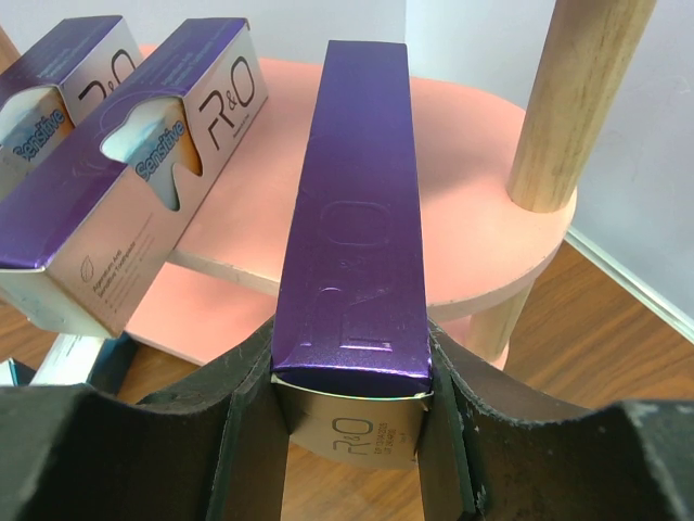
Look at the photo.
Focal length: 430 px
**Question:** At what distance from the camera does point x=102, y=355 appear, in inches? Roughly is fine.
**Answer:** 14 in.

**Question:** distance from camera to point x=370, y=443, in inches? Roughly is fine.
**Answer:** 5 in.

**Question:** how far away is point x=665, y=377 from point x=45, y=170
(in inches) Roughly is fine.
**Answer:** 17 in.

**Question:** Measure how far point x=102, y=355 and point x=372, y=491 are from each other. (in inches) Roughly is fine.
**Answer:** 10 in.

**Question:** Point x=45, y=170 is how far from the camera, in inches? Roughly is fine.
**Answer:** 7 in.

**Question:** How far away from the viewer does point x=497, y=187 sit, in inches? Roughly is fine.
**Answer:** 8 in.

**Question:** If I'm looking through this camera, how far away is point x=587, y=29, in inches? Roughly is fine.
**Answer:** 5 in.

